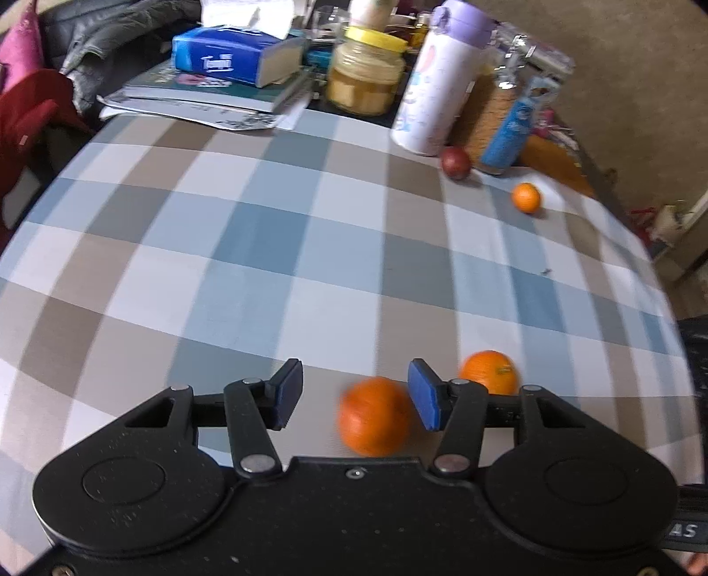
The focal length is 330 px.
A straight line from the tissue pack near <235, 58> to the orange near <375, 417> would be 41.4 centimeters long.
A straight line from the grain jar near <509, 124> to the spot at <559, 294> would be 19.9 centimeters long.
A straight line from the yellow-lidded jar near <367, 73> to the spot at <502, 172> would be 21.1 centimeters long.
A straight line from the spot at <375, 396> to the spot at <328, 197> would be 18.8 centimeters long.
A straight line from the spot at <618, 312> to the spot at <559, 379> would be 17.5 centimeters long.
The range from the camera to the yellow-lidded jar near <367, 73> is 33.5 centimeters.
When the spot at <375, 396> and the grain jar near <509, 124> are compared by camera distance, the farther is the grain jar near <509, 124>.
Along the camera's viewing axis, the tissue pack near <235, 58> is 31.4 centimeters out.
